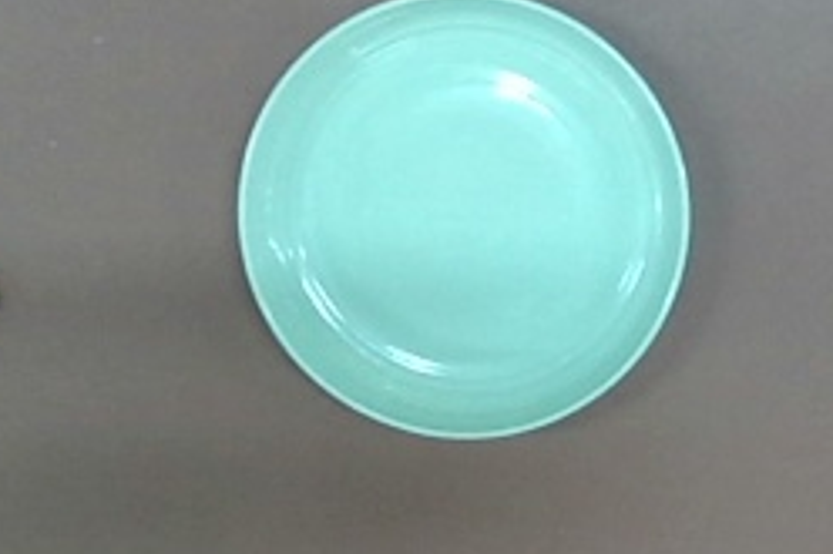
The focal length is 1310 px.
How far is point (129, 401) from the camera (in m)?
0.611
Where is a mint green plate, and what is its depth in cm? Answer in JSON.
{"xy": [465, 199], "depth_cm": 59.3}
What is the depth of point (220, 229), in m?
0.598
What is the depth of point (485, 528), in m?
0.621
